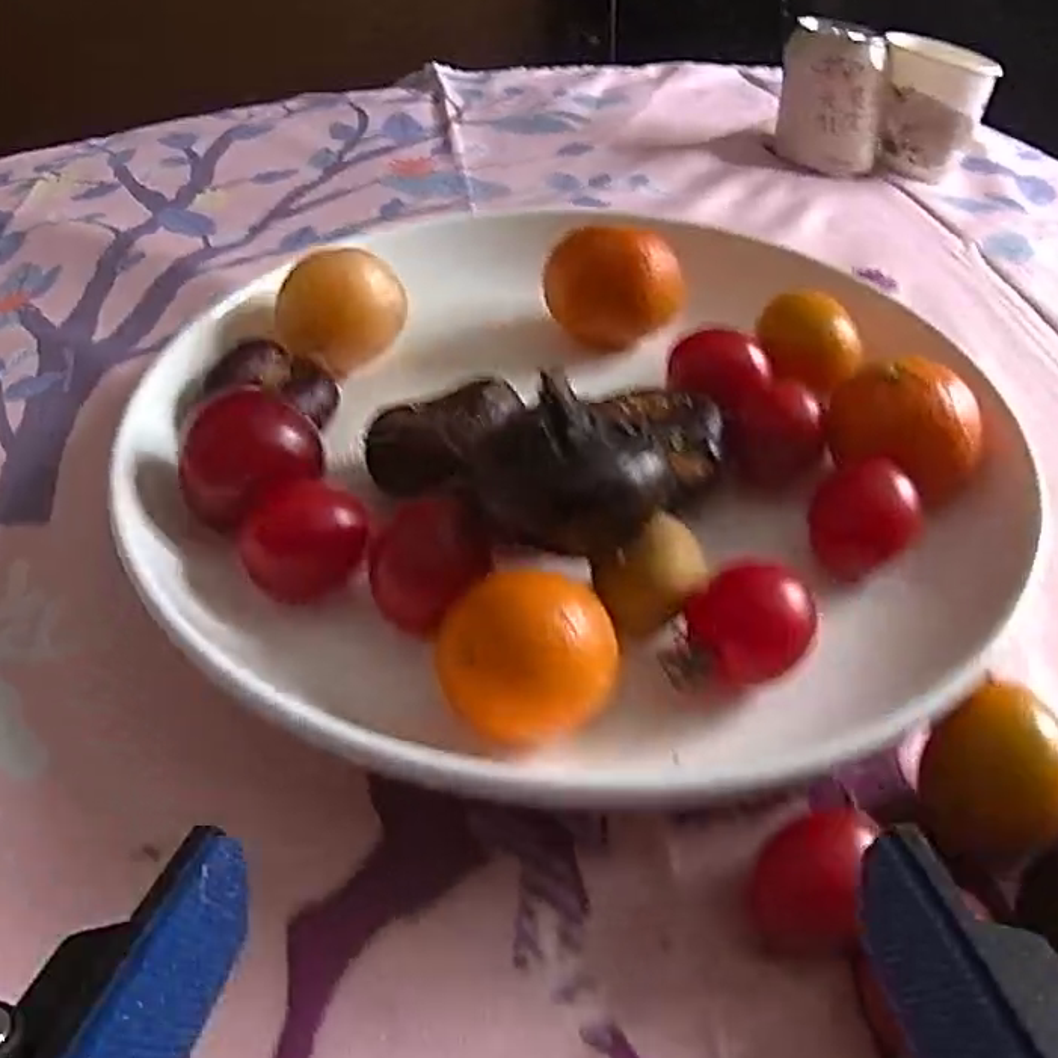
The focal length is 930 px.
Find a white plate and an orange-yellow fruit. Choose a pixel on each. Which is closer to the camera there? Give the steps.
White plate: at (904, 645), depth ≈ 21.5 cm
Orange-yellow fruit: at (527, 651), depth ≈ 17.9 cm
Depths: 17.9 < 21.5
Closer to the camera: orange-yellow fruit
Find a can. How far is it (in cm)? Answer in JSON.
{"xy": [829, 119], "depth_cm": 47.6}
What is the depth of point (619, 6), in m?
1.02
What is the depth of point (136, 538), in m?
0.20
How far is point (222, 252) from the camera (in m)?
0.39
